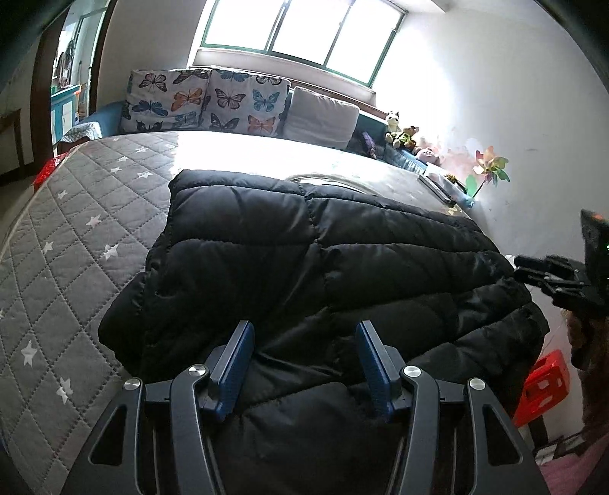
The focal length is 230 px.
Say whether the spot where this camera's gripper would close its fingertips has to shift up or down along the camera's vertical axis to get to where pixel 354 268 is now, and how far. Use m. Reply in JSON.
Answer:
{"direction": "up", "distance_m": 0.030}

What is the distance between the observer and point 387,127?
2115 millimetres

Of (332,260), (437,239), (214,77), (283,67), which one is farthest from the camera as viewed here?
(283,67)

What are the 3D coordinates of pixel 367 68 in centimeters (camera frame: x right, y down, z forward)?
(91.1, -265.5, 225.4)

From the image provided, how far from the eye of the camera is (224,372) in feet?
0.251

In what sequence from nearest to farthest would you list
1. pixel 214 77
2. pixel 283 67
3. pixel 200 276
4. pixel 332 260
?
pixel 200 276 → pixel 332 260 → pixel 214 77 → pixel 283 67

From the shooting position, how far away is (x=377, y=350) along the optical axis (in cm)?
9.0

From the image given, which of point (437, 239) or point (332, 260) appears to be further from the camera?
point (437, 239)

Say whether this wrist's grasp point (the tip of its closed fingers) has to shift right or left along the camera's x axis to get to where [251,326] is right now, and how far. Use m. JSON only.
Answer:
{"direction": "left", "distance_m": 0.026}

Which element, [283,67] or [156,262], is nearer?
[156,262]

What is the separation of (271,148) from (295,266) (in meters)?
0.520

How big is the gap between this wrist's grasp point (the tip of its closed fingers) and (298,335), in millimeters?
11

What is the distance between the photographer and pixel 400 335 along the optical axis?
0.505 ft

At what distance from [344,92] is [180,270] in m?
3.075

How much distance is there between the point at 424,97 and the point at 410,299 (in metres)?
2.761

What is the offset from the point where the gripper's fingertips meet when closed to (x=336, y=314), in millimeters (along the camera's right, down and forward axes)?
(24, 0, 22)

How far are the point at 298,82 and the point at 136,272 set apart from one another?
233.2 cm

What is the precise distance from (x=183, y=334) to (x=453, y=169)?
2310 millimetres

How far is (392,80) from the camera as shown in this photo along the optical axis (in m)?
2.152

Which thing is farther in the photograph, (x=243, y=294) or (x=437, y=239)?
(x=437, y=239)

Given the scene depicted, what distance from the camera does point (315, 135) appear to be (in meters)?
1.794

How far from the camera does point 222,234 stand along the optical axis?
5.66 inches

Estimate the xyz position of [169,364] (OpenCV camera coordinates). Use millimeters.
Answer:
(-74, 58, 106)

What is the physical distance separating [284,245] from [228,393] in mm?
108

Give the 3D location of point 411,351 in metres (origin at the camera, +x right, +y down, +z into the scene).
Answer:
(0.082, 0.066, 0.150)

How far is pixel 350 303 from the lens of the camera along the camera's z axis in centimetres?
15.9

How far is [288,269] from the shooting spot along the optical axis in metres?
0.156
